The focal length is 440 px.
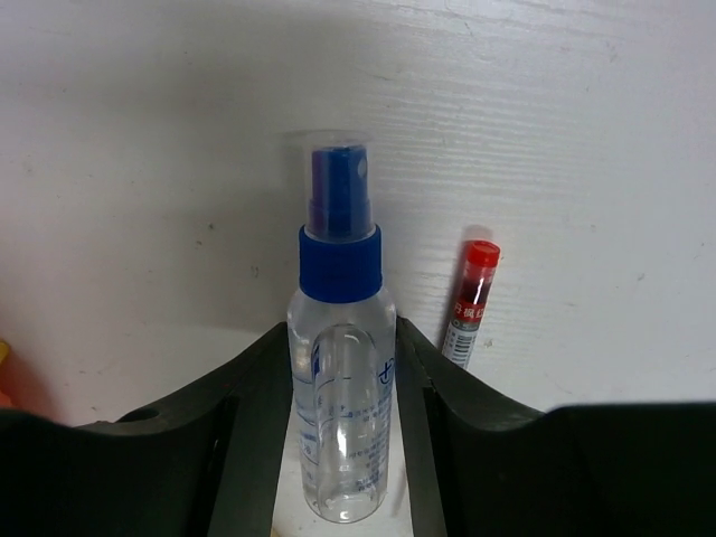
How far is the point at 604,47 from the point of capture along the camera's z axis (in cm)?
11.4

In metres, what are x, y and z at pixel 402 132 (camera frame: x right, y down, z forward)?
(0.012, -0.038, 0.122)

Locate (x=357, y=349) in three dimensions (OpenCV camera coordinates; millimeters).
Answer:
(-1, 22, 124)

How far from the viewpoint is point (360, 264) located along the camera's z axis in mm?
116

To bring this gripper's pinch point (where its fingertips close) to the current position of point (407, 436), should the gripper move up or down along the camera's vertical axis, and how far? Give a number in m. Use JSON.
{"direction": "down", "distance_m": 0.020}

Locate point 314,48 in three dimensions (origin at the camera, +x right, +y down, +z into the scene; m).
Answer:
(-0.011, -0.056, 0.111)

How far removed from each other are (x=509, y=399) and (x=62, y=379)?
0.502ft

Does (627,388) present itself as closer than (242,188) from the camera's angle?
No

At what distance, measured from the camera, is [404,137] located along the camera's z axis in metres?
0.122

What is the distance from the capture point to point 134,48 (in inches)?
4.26

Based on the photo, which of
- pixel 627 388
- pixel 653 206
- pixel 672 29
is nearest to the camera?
pixel 672 29

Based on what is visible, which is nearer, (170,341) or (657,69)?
(657,69)

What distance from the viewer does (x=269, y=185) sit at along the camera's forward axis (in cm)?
12.6

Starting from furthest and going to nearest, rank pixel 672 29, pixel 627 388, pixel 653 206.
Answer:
pixel 627 388
pixel 653 206
pixel 672 29

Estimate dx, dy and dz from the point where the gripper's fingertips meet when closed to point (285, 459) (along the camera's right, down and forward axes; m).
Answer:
(-0.026, 0.059, 0.033)

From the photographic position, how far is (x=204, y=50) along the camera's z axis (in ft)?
0.359

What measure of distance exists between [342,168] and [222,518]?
0.077 metres

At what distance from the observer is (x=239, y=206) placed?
12.9 cm

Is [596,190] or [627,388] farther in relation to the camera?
[627,388]

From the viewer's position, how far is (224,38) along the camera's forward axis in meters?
0.108

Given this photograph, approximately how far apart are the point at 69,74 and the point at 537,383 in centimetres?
17.9

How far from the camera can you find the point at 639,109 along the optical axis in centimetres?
12.2

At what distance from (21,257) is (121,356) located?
4.3cm

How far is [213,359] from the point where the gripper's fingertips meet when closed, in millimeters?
48

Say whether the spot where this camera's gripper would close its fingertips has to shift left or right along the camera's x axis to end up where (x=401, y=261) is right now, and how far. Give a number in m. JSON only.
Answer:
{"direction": "right", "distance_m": 0.018}

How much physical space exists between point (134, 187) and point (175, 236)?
0.69 inches
